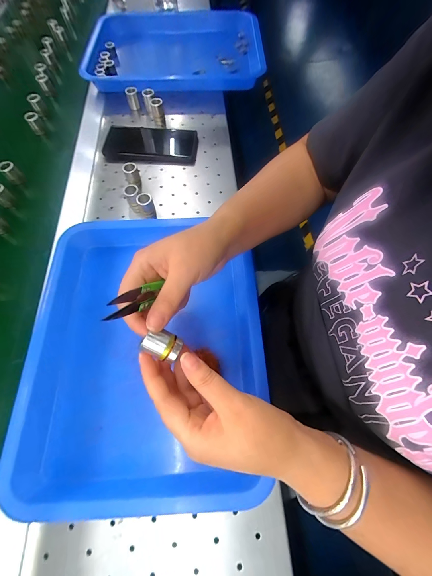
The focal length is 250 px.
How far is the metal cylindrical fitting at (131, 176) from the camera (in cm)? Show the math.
Opposite edges: (131, 162), (140, 190)
Actual size ≈ 4.9 cm
Size in the image = √((140 − 131)² + (190 − 162)²) = 29 px
Distance from the camera = focal length × actual size ÷ size in the image = 250 × 4.9 ÷ 29 = 42.2 cm
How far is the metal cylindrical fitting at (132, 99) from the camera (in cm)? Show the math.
Opposite edges: (130, 86), (134, 112)
Actual size ≈ 5.1 cm
Size in the image = √((134 − 130)² + (112 − 86)²) = 26 px
Distance from the camera = focal length × actual size ÷ size in the image = 250 × 5.1 ÷ 26 = 49.0 cm
